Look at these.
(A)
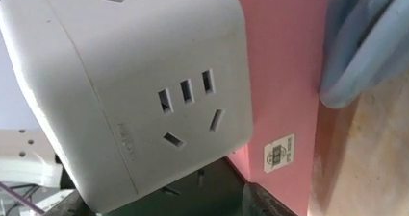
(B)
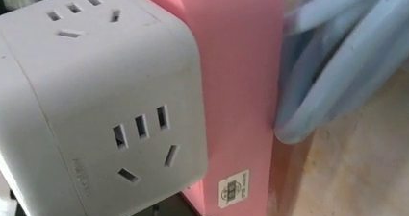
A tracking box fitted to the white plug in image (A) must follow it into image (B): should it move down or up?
down
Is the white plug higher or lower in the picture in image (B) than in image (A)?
lower
